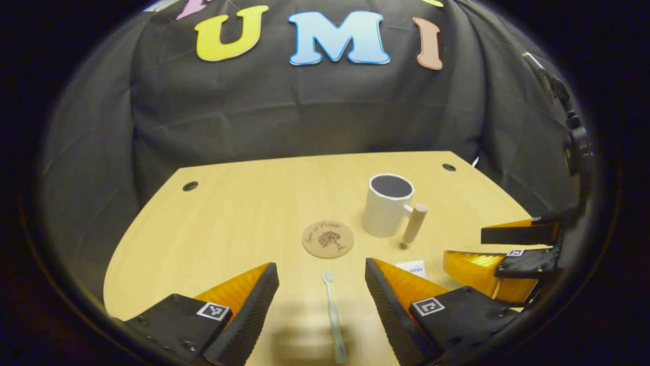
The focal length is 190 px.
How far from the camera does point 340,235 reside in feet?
1.089

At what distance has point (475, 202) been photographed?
39.6cm

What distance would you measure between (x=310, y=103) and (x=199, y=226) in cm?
58.0

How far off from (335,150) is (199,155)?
595 millimetres

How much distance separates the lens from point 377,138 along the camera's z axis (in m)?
0.745

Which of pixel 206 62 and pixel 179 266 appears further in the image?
pixel 206 62

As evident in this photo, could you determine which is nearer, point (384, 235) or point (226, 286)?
point (226, 286)

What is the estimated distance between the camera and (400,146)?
77.7cm

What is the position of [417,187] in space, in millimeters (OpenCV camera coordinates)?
(254, 16, 464)

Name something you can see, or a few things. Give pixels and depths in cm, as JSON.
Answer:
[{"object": "coaster", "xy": [327, 238], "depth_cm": 32.6}, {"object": "counter", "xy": [226, 216], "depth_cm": 36.6}, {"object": "toothbrush", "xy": [334, 315], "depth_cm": 19.7}]

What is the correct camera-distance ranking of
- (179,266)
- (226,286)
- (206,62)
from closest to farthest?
(226,286) < (179,266) < (206,62)

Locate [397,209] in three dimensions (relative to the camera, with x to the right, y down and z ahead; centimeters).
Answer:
(12.1, 5.0, 28.7)

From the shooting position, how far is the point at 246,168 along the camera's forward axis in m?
0.555

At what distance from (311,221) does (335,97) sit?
52.8 cm

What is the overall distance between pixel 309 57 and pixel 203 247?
2.393 ft

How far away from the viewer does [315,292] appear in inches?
9.18

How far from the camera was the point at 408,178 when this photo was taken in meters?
0.503

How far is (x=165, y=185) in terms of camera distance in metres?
0.461
